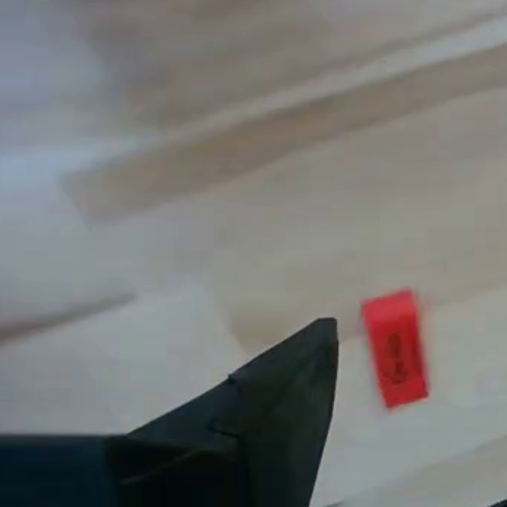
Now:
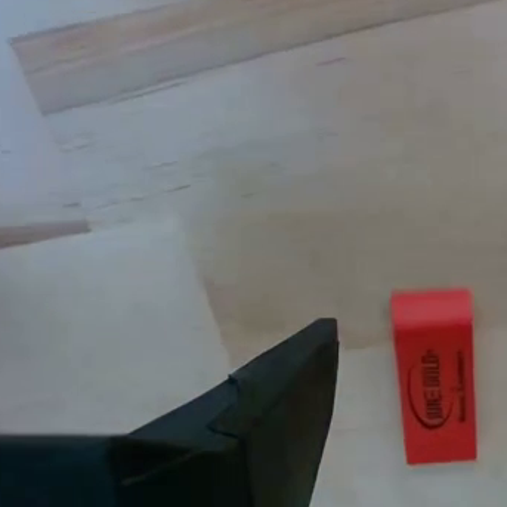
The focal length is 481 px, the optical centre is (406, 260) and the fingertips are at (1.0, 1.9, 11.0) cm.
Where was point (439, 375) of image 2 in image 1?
[400, 349]
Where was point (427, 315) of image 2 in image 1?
[389, 312]
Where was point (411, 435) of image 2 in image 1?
[384, 389]
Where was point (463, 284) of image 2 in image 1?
[407, 288]
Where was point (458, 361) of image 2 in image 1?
[412, 338]
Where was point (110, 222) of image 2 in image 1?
[149, 287]
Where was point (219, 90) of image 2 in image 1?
[231, 190]
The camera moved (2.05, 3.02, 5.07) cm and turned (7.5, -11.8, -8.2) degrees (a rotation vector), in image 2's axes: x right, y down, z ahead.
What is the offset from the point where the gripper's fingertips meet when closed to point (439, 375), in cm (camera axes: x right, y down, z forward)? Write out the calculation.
In image 1: (400, 349)
Lens distortion: small
Corrected for the turn = (400, 349) rotated by (-7.5, 11.8, 8.2) degrees = (483, 424)
Shift in y = 424 - 375 = 49 px
Pixels from centre = 424 - 260 = 164 px
Depth = (focal length * move down - pixels from centre * move ahead) / shift = (481 * 3.02 - 164 * 5.07) / 49 = (1452.62 - 831.48) / 49 = 621.14 / 49 = 12.7 cm
Right of the camera = (x - centre x) * depth / focal length = (439 - 406) * 12.7 / 481 = 0.9 cm
Down from the camera = (y - centre y) * depth / focal length = (375 - 260) * 12.7 / 481 = 3.0 cm
Offset = (right, down, depth) - fingertips = (0.9, 3.0, 12.7) - (1.0, 1.9, 11.0) = (-0.1, 1.1, 1.7) cm
Between the fingers? maybe
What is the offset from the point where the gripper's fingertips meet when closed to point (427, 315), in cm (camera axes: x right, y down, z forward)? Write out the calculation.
In image 1: (389, 312)
Lens distortion: small
Corrected for the turn = (389, 312) rotated by (-7.5, 11.8, 8.2) degrees = (477, 382)
Shift in y = 382 - 315 = 67 px
Pixels from centre = 382 - 260 = 122 px
Depth = (focal length * move down - pixels from centre * move ahead) / shift = (481 * 3.02 - 122 * 5.07) / 67 = (1452.62 - 618.54) / 67 = 834.08 / 67 = 12.4 cm
Right of the camera = (x - centre x) * depth / focal length = (427 - 406) * 12.4 / 481 = 0.5 cm
Down from the camera = (y - centre y) * depth / focal length = (315 - 260) * 12.4 / 481 = 1.4 cm
Offset = (right, down, depth) - fingertips = (0.5, 1.4, 12.4) - (1.0, 1.9, 11.0) = (-0.5, -0.5, 1.4) cm
Between the fingers? no
